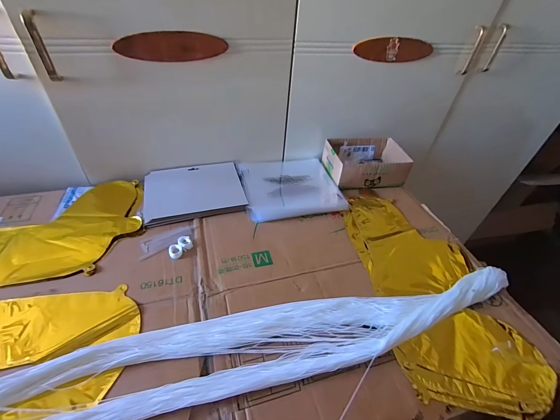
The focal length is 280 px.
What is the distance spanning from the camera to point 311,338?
16.18 inches

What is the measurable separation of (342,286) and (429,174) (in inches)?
41.38

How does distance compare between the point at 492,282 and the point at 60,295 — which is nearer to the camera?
the point at 60,295

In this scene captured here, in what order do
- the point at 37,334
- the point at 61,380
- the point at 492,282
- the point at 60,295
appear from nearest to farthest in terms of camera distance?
1. the point at 61,380
2. the point at 37,334
3. the point at 60,295
4. the point at 492,282

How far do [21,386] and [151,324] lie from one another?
5.83 inches

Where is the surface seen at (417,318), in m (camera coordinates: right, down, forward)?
(0.207, 0.164, 0.427)

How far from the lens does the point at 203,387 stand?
0.353 meters

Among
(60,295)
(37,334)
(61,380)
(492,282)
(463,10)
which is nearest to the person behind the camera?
(61,380)

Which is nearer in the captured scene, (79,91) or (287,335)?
(287,335)

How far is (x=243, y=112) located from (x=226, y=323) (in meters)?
0.494

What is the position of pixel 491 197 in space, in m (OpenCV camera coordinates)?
(0.921, -0.052, 1.238)

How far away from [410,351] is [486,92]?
3.412 feet

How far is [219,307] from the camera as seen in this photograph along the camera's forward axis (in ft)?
1.454

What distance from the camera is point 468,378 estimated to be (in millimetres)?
408

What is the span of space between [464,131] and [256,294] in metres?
1.135

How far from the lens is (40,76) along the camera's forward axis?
1.600 ft

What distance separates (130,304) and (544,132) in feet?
4.441

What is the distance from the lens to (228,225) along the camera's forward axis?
1.877 feet

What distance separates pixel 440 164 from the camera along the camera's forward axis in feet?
4.162

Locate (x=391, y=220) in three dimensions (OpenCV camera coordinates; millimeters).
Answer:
(239, 23, 608)

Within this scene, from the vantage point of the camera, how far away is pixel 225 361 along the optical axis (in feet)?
1.274

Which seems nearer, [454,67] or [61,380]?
[61,380]

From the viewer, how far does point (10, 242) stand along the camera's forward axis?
1.659 ft
